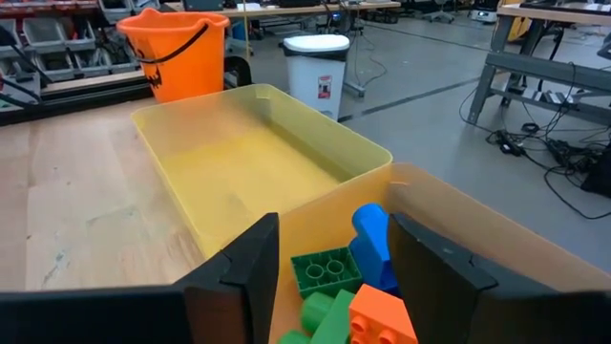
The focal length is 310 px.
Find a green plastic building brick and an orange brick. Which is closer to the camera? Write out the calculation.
Green plastic building brick: at (327, 273), depth ≈ 23.5 cm
Orange brick: at (380, 323), depth ≈ 16.2 cm
Comparison: 16.2 < 23.5
Closer: orange brick
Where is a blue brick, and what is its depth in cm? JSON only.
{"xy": [368, 247], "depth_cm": 21.4}
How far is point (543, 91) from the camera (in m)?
2.390
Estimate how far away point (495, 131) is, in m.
2.295
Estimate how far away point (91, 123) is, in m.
0.479
